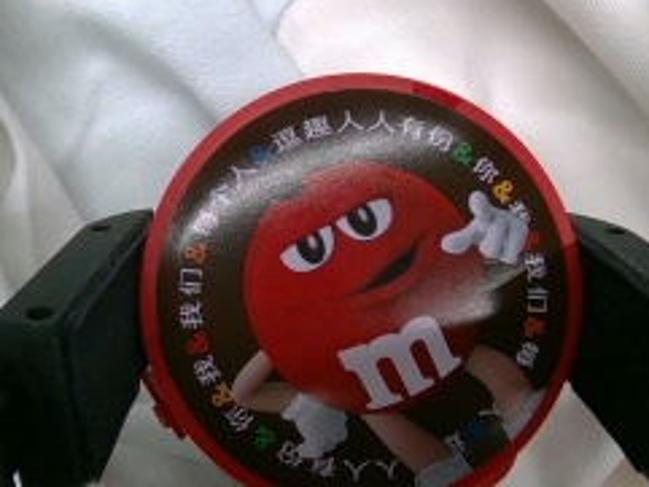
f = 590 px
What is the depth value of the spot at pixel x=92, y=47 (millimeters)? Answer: 156 mm
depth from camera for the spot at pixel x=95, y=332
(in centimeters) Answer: 7.3 cm
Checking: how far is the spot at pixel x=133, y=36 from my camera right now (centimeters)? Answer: 15.3 cm
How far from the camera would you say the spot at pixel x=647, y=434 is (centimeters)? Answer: 7.7 cm
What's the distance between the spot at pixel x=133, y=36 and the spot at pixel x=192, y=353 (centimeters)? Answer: 11.3 cm
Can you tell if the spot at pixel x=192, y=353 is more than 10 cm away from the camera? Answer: no
